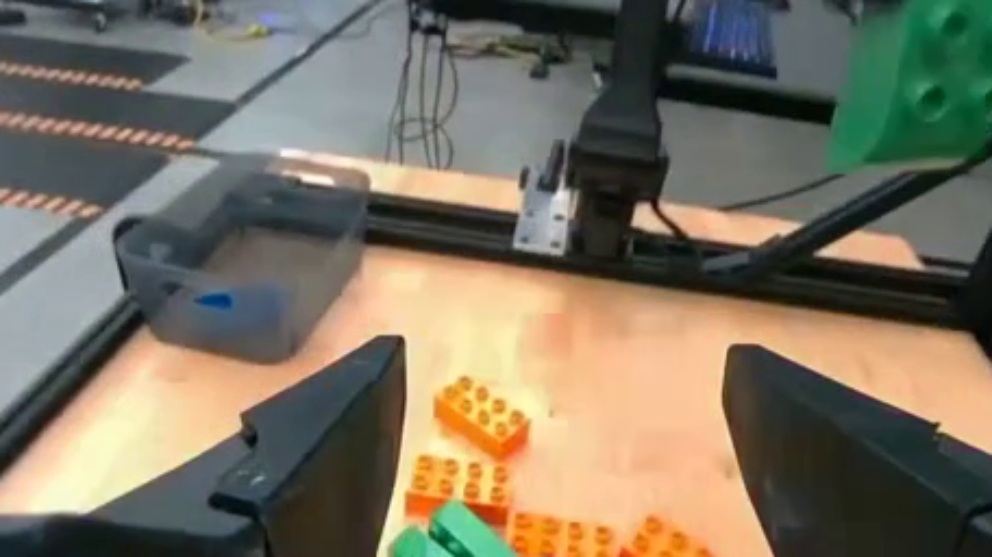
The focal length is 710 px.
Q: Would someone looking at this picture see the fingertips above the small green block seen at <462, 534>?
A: yes
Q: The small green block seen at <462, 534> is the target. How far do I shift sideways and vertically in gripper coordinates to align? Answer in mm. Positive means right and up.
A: (-35, -228)
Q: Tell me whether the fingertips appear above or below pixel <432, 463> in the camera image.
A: above
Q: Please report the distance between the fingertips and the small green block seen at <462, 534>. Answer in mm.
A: 323
